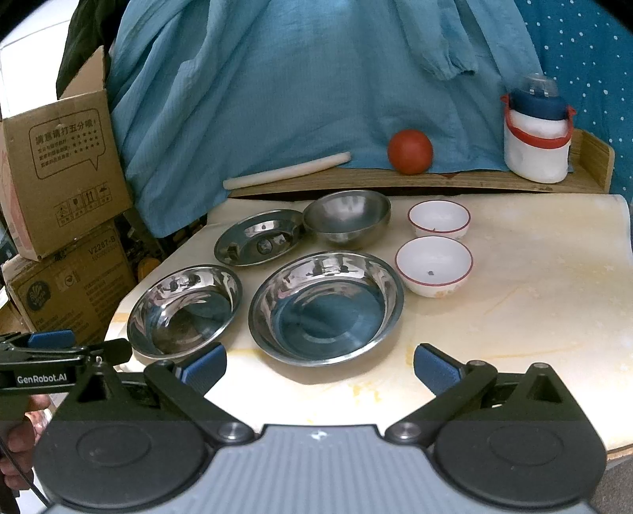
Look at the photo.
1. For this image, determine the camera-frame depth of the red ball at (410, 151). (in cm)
Estimated at 38.9 centimeters.
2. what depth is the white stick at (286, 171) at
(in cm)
I'd say 48.4 centimeters.
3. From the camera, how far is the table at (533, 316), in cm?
It's 24.8 centimeters away.
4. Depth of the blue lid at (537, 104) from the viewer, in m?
The blue lid at (537, 104) sits about 0.257 meters away.
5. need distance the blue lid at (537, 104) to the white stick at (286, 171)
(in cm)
Somewhere around 41.5 centimeters.
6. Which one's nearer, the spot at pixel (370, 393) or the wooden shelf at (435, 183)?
The closer one is the spot at pixel (370, 393).
